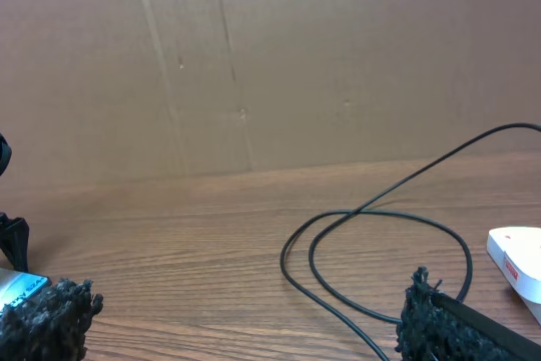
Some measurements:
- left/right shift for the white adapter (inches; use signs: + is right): 9
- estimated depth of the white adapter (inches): 11
